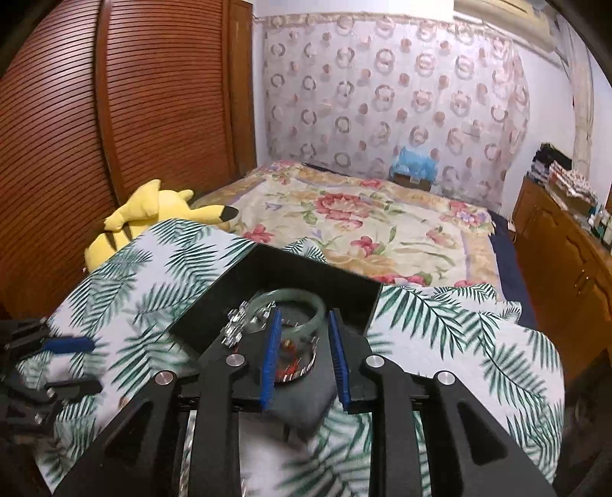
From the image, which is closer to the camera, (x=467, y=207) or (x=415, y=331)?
(x=415, y=331)

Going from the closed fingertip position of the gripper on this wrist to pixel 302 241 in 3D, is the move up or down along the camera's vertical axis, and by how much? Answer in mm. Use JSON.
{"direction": "up", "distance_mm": 92}

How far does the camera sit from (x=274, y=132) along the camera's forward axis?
202.2cm

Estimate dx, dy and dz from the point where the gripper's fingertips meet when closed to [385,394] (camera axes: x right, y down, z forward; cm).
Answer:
(2.4, 0.5, -6.9)

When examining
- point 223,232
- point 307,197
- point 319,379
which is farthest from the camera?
point 307,197

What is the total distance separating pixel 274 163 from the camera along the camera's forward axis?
4.512 feet

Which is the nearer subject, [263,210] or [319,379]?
[319,379]

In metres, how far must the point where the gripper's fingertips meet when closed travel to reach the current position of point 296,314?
0.096

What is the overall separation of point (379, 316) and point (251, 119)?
2259 mm

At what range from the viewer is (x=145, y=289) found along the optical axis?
25.7 cm

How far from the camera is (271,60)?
156.9 centimetres

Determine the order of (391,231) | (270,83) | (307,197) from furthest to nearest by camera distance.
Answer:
1. (270,83)
2. (307,197)
3. (391,231)

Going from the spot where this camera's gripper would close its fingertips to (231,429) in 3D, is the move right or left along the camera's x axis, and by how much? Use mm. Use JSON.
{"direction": "left", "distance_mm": 21}

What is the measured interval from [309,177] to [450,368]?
1246 mm

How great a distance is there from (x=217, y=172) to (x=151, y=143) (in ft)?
1.513

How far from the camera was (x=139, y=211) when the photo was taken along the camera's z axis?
1.804ft

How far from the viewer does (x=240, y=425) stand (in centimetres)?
14.6

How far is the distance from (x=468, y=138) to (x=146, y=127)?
2.045 m

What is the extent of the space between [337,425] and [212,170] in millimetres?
1270

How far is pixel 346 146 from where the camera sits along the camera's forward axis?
72.09 inches

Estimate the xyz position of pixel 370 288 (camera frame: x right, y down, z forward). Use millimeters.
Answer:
(54, 25, 189)

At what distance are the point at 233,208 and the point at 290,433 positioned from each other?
722mm

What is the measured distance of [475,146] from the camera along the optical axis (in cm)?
131.6

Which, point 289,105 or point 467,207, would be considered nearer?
point 467,207

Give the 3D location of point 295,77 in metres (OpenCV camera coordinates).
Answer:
(-0.084, -1.570, 1.608)

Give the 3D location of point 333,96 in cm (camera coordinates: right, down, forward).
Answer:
(23.9, -133.6, 160.4)

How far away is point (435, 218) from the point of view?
969mm
